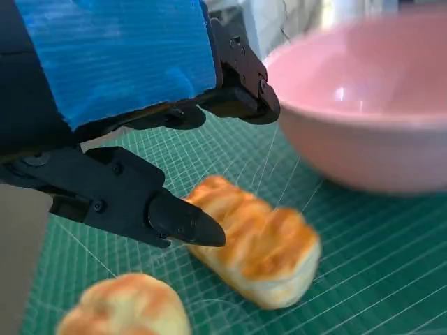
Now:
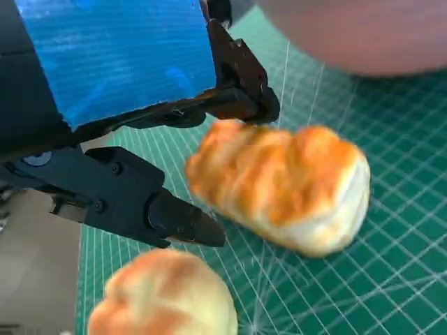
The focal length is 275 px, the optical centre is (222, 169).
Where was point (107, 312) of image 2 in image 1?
[86, 320]
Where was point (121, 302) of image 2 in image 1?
[101, 313]
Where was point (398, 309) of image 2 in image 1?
out of view
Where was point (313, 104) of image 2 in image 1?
[287, 182]
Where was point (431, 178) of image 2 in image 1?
[361, 267]
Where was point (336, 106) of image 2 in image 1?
[305, 190]
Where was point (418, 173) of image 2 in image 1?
[352, 261]
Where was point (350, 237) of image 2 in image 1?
[297, 299]
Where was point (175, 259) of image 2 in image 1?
[156, 286]
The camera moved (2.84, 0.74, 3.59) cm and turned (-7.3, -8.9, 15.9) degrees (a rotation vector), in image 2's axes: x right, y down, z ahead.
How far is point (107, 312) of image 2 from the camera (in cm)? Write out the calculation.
In image 1: (86, 320)
Lens distortion: small
With the camera's turn undone = (86, 320) rotated by (7.3, 8.9, -15.9) degrees = (178, 293)
Parallax in x = 178 - 107 = 71 px
Pixels from centre = 178 - 222 = -44 px
Depth = (focal length * move right - pixels from centre * move ahead) / parallax = (275 * 2.84 - (-44) * 3.59) / 71 = (781 - (-157.96)) / 71 = 938.96 / 71 = 13.2 cm
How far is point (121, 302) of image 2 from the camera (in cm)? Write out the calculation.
In image 1: (101, 313)
Lens distortion: small
With the camera's turn undone = (101, 313) rotated by (7.3, 8.9, -15.9) degrees = (188, 285)
Parallax in x = 188 - 121 = 67 px
Pixels from centre = 188 - 222 = -34 px
Depth = (focal length * move right - pixels from centre * move ahead) / parallax = (275 * 2.84 - (-34) * 3.59) / 67 = (781 - (-122.06)) / 67 = 903.06 / 67 = 13.5 cm
